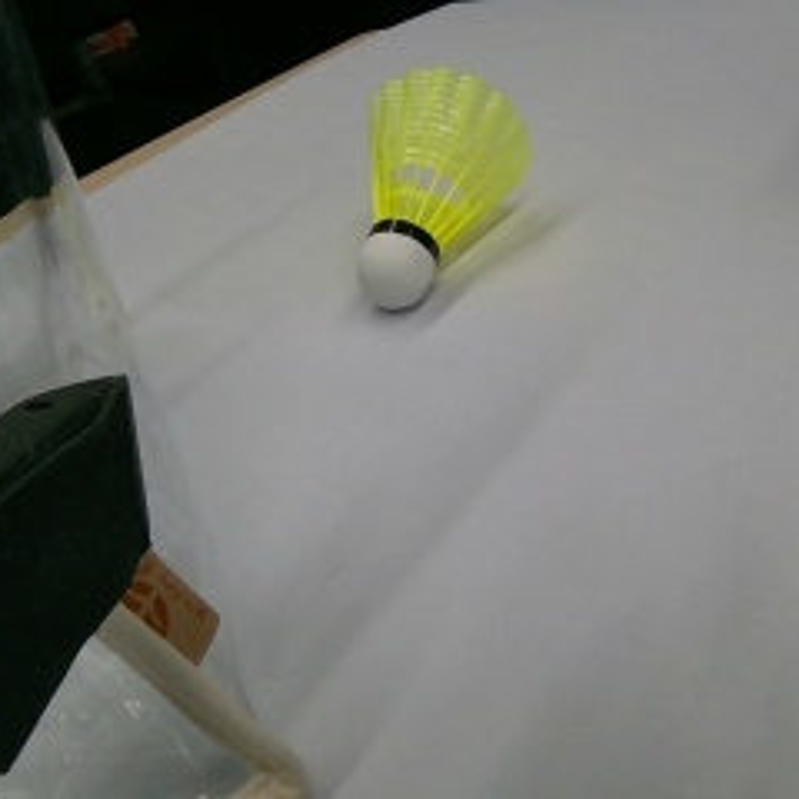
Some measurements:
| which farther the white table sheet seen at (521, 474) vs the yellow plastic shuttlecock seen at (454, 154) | yellow plastic shuttlecock |
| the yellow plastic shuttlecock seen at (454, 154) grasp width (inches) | 2 |
